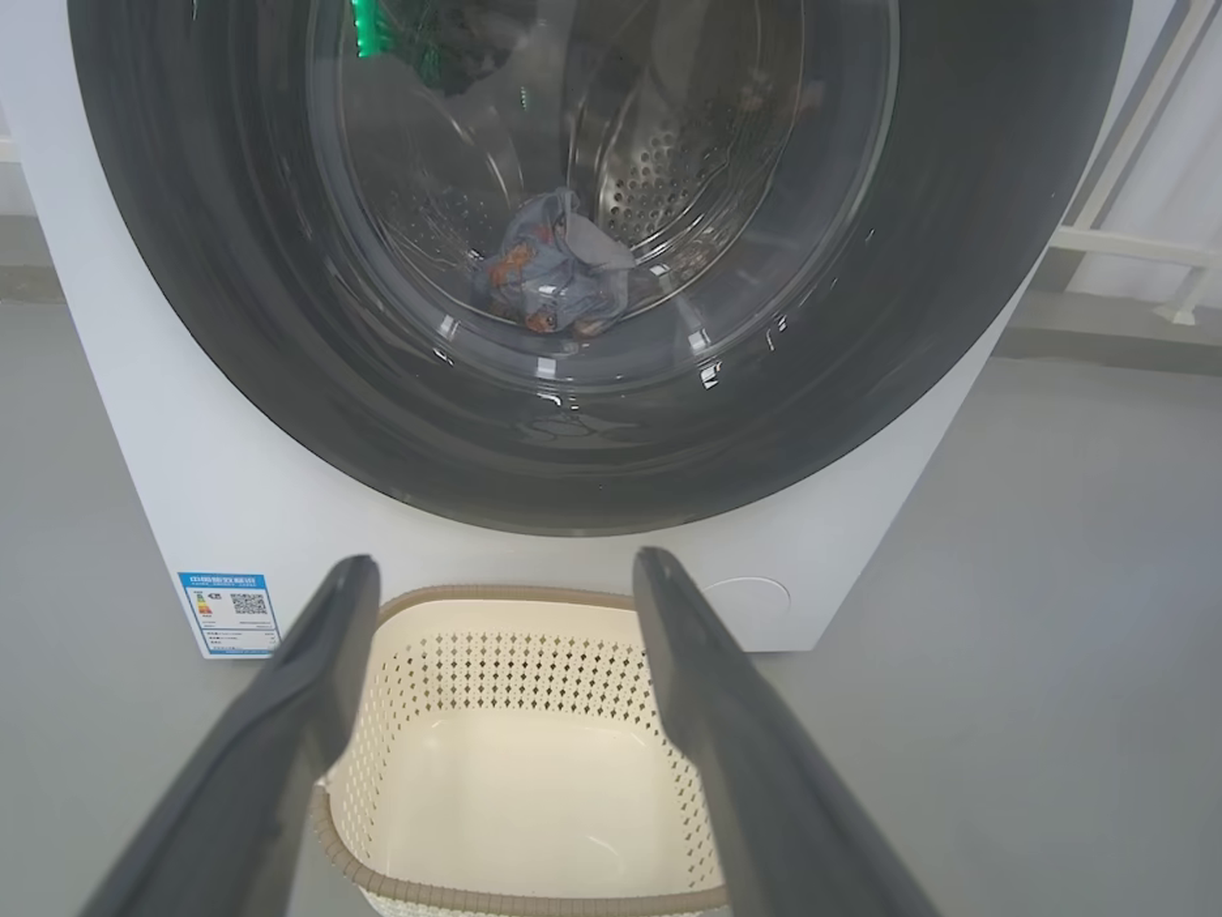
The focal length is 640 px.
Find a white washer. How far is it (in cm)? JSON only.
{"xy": [260, 514], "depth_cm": 44.2}
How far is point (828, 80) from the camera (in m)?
0.31
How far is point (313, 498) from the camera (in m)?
0.44
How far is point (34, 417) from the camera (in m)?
0.78
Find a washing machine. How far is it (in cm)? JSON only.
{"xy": [545, 272], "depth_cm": 41.1}
